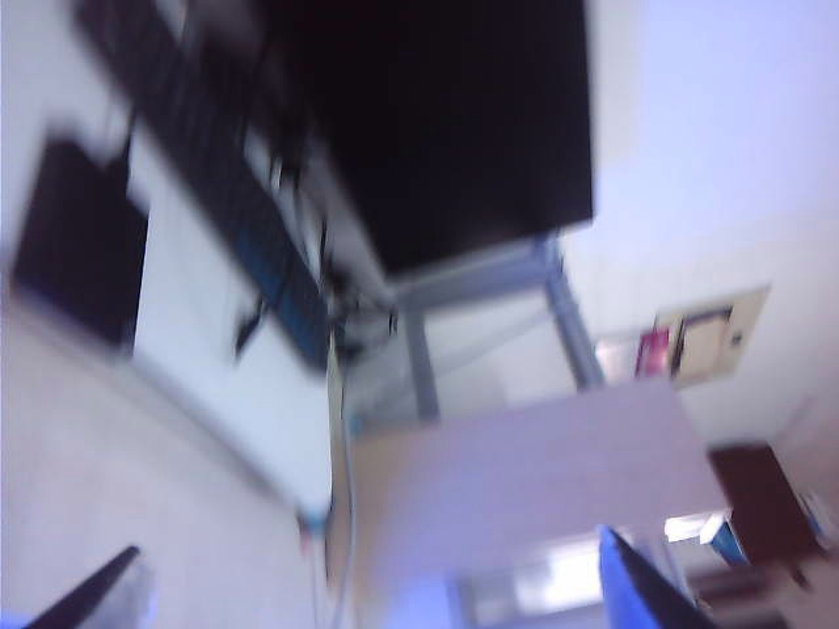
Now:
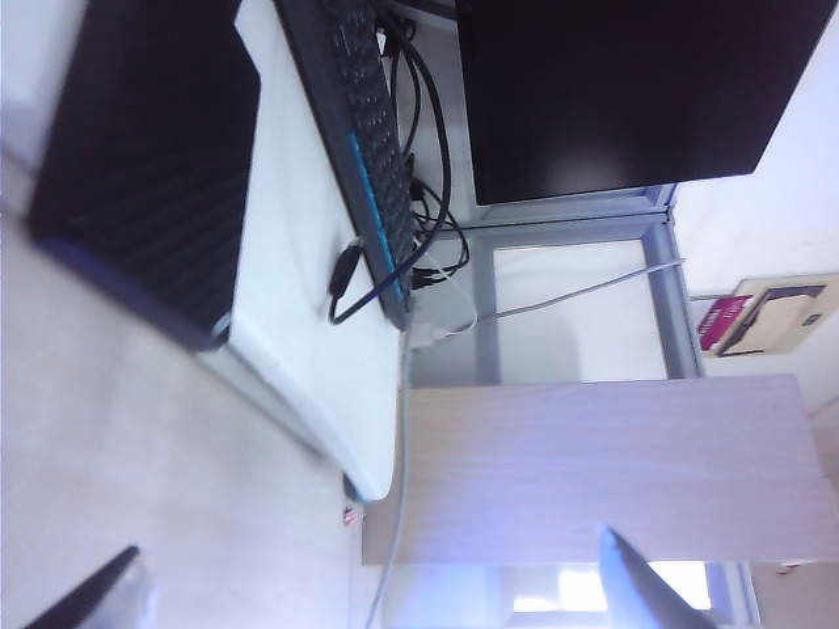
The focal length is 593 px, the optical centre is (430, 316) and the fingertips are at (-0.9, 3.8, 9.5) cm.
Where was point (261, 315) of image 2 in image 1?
[166, 347]
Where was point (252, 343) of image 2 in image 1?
[157, 366]
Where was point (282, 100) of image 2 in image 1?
[177, 218]
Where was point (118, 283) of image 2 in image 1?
[55, 309]
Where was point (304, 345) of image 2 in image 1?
[212, 373]
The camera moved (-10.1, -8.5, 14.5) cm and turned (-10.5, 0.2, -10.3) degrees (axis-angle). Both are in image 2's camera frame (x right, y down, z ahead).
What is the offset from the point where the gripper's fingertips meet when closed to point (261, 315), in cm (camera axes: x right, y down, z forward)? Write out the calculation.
In image 1: (166, 347)
Lens distortion: small
With the camera's turn undone = (166, 347) rotated by (10.5, -0.2, 10.3) degrees = (168, 189)
Disparity in y = 189 − 315 = -126 px
Pixels from centre = 189 − 316 = -127 px
Depth = (focal length × move down − pixels from centre × move ahead) / disparity = (593 × (-8.5) − (-127) × 14.5) / (-126) = (-5040.5 − (-1841.5)) / (-126) = -3199 / (-126) = 25.4 cm
Right of the camera = (x − centre x) × depth / focal length = (261 − 430) × 25.4 / 593 = -7.2 cm
Down from the camera = (y − centre y) × depth / focal length = (315 − 316) × 25.4 / 593 = 0.0 cm
Offset = (right, down, depth) − fingertips = (-7.2, 0.0, 25.4) − (-0.9, 3.8, 9.5) = (-6.3, -3.8, 15.9) cm
Would closing now pinch that exact spot? no
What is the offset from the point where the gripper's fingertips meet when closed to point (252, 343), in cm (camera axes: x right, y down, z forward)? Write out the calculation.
In image 1: (157, 366)
Lens distortion: small
With the camera's turn undone = (157, 366) rotated by (10.5, -0.2, 10.3) degrees = (157, 207)
Disparity in y = 207 − 343 = -136 px
Pixels from centre = 207 − 316 = -109 px
Depth = (focal length × move down − pixels from centre × move ahead) / disparity = (593 × (-8.5) − (-109) × 14.5) / (-136) = (-5040.5 − (-1580.5)) / (-136) = -3460 / (-136) = 25.4 cm
Right of the camera = (x − centre x) × depth / focal length = (252 − 430) × 25.4 / 593 = -7.6 cm
Down from the camera = (y − centre y) × depth / focal length = (343 − 316) × 25.4 / 593 = 1.2 cm
Offset = (right, down, depth) − fingertips = (-7.6, 1.2, 25.4) − (-0.9, 3.8, 9.5) = (-6.7, -2.6, 15.9) cm
Would closing now pinch that exact spot? no
